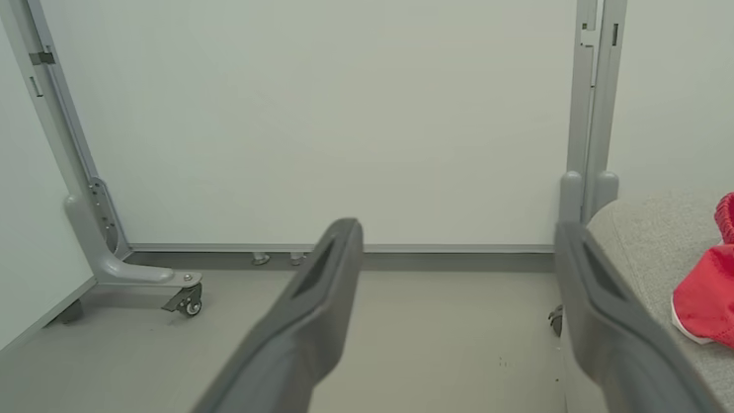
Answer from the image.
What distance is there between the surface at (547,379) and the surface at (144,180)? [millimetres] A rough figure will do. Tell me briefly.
Close to 870 mm.
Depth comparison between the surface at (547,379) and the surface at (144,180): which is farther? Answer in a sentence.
I'd go with the surface at (144,180).
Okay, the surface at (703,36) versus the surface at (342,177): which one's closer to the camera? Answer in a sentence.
The surface at (703,36) is closer.
